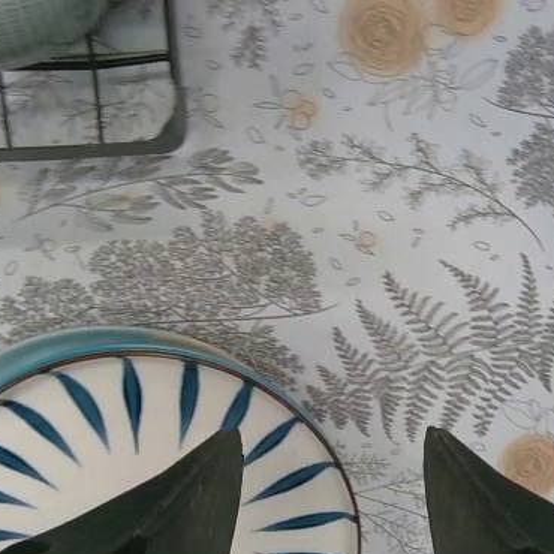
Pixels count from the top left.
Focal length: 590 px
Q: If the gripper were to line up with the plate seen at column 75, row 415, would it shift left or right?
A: left
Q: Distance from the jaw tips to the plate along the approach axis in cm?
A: around 6.9 centimeters
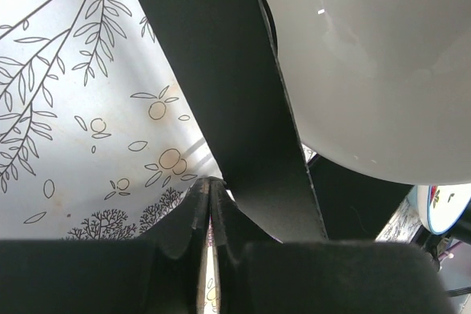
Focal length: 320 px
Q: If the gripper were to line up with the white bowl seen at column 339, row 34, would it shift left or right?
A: right
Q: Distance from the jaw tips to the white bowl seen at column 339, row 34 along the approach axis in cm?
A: around 5.0 centimeters
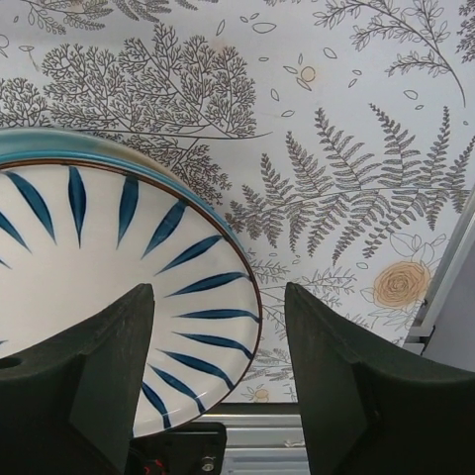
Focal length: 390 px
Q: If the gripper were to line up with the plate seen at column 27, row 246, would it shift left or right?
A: left
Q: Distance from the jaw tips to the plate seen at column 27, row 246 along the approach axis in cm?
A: around 4.6 centimeters
